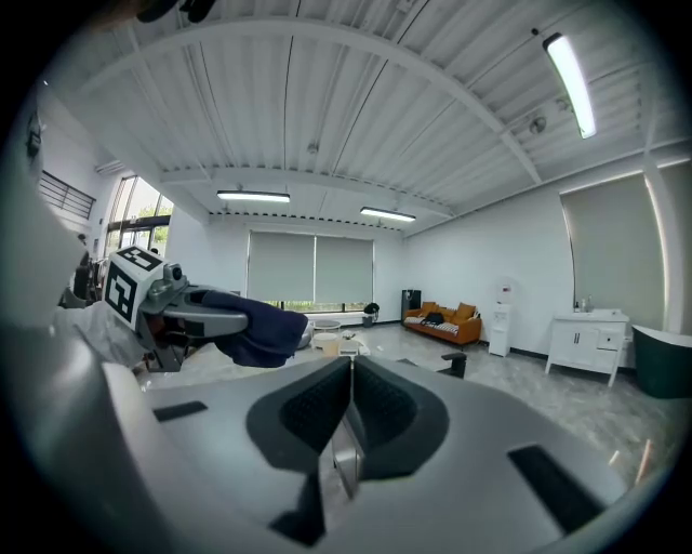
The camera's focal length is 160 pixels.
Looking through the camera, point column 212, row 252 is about 11 feet away.
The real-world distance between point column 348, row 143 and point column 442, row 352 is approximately 11 feet.
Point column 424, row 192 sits 9 feet from the camera.
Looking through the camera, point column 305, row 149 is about 5 feet away.
